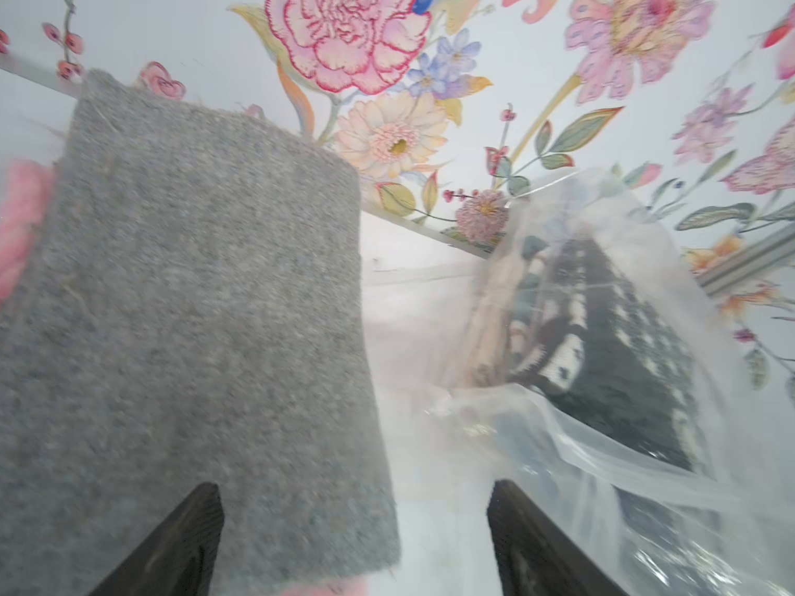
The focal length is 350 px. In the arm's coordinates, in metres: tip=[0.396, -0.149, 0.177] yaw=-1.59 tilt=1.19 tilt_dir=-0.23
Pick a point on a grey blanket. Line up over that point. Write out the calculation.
Grey blanket: pixel (167, 363)
Going straight down, the gripper lands at: (268, 544)
Gap right in the image ≈ -0.063 m
Gap up in the image ≈ 0.068 m
Image right, in the arm's axes = (cos(yaw), sin(yaw)) = (cos(-1.59), sin(-1.59)) = (-0.019, -1.000)
Image up, in the arm's axes = (-sin(yaw), cos(yaw)) = (1.000, -0.019)
Move = gap right × image right + gap up × image up = -0.063 × (-0.019, -1.000) + 0.068 × (1.000, -0.019) = (0.069, 0.062) m
Target = tip + move = (0.396, -0.149) + (0.069, 0.062) = (0.465, -0.087) m
Distance to move = √(0.069² + 0.062²) = 0.093 m
Lined up to begin with (within 0.02 m)? 0.093 ≥ 0.02, so no
